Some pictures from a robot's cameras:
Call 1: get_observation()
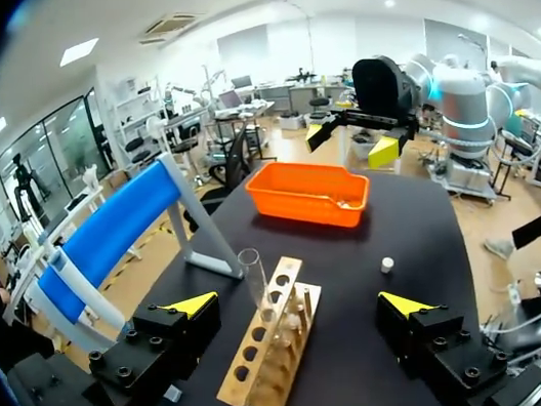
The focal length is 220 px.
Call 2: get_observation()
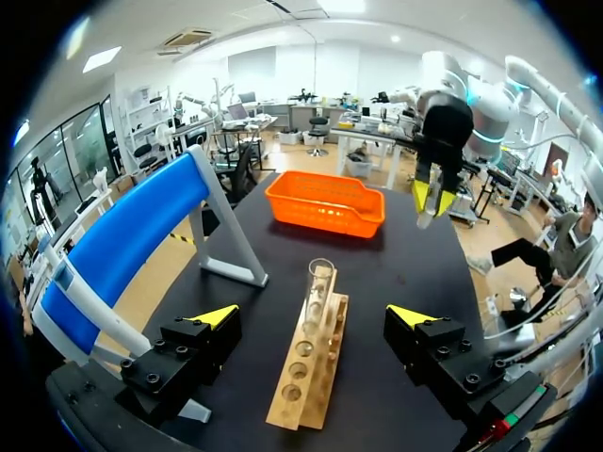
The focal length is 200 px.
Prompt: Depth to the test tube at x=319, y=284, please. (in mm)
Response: Approx. 258 mm.

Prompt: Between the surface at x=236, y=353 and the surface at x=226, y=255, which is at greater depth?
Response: The surface at x=226, y=255.

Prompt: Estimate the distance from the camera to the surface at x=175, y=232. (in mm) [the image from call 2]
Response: Approx. 1652 mm.

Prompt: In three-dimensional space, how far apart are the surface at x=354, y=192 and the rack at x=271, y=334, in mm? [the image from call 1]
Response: Approx. 442 mm.

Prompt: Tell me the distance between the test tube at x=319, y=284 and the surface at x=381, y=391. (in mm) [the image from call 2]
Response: Approx. 206 mm.

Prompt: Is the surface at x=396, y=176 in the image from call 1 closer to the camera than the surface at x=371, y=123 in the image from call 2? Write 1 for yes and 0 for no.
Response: 1

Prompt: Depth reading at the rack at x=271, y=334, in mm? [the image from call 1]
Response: Approx. 242 mm.

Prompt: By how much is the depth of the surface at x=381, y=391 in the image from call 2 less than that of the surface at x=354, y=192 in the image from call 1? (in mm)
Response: 335 mm.

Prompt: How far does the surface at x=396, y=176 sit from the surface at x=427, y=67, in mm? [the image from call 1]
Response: Approx. 443 mm.

